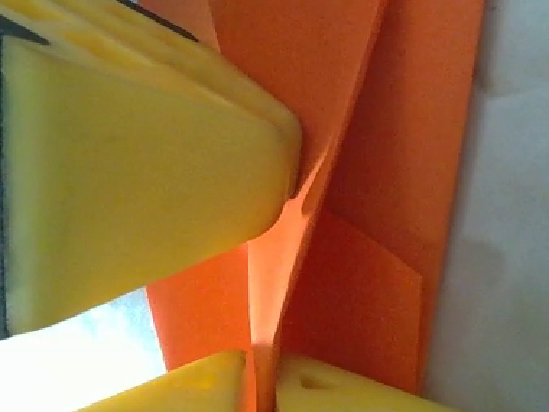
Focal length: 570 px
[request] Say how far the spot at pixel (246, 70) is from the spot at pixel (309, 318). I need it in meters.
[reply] ~0.045 meters
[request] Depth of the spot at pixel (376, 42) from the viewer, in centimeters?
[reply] ~8.4 centimeters
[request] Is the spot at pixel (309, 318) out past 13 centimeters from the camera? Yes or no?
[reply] no
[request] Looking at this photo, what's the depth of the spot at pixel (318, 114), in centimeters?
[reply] ~9.1 centimeters
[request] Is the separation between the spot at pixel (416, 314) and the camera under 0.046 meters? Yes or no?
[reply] no
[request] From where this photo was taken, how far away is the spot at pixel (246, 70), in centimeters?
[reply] ~10.3 centimeters
